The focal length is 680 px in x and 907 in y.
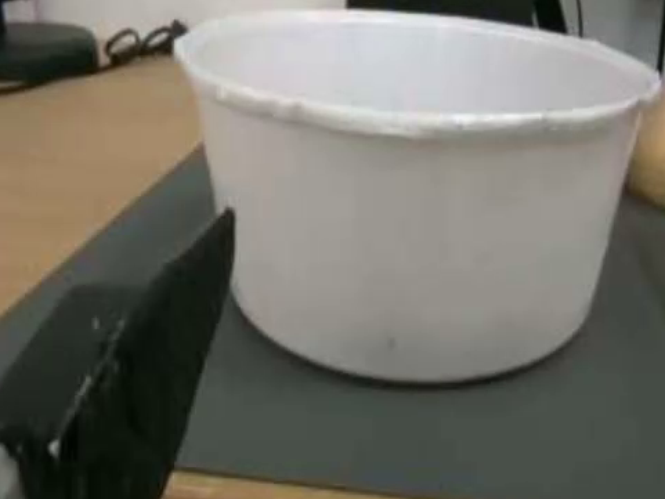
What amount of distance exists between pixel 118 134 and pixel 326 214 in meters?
0.378

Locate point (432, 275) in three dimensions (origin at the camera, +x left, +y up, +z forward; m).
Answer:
(-0.039, -0.007, 0.257)

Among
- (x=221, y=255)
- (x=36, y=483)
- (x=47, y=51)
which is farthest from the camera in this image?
(x=47, y=51)

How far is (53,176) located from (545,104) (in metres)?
0.342

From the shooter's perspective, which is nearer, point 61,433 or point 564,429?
point 61,433

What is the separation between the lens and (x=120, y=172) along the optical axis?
1.683 feet

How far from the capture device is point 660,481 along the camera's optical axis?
0.774 ft

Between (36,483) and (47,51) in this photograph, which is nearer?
(36,483)

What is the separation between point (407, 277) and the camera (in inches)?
10.16

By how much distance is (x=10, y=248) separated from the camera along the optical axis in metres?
0.409

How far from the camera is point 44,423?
0.086m

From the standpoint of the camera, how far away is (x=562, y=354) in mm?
303

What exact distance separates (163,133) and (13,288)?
0.785 feet

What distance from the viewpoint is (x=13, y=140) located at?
1.862 feet

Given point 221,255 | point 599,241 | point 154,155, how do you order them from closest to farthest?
1. point 221,255
2. point 599,241
3. point 154,155

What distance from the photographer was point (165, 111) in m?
0.647

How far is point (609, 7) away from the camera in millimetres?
2813

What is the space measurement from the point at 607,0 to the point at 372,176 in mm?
2938

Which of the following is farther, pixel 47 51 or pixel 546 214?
pixel 47 51

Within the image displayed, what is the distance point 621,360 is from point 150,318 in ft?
0.835

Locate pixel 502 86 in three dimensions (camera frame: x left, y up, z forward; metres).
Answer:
(-0.106, 0.077, 0.409)

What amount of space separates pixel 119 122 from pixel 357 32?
27.7cm

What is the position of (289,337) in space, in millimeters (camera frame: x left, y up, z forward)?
(17, -28, 295)
